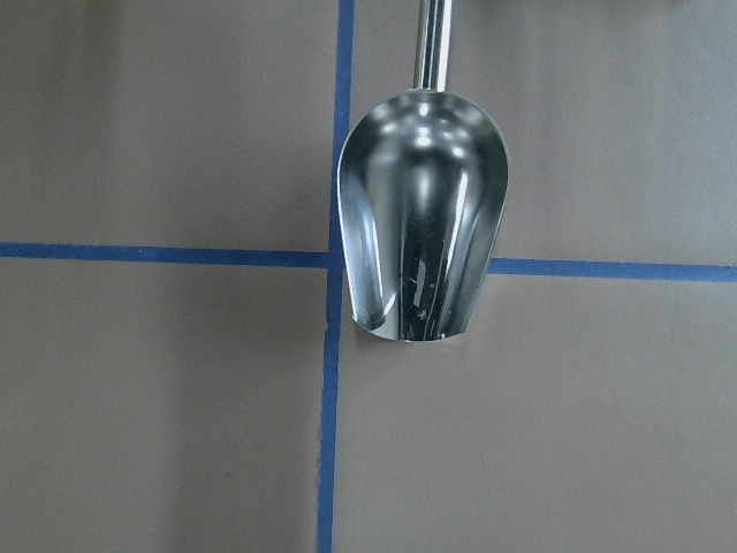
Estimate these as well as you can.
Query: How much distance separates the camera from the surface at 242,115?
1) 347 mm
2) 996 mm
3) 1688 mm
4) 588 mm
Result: 1
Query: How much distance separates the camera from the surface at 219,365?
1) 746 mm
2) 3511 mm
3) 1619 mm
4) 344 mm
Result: 4
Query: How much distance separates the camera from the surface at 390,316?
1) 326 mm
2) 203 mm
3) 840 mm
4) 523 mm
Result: 1
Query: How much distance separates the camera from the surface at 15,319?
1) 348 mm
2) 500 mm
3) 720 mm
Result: 1
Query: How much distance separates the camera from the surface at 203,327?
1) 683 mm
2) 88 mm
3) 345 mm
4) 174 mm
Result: 3
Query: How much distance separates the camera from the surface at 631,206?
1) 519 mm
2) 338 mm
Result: 2
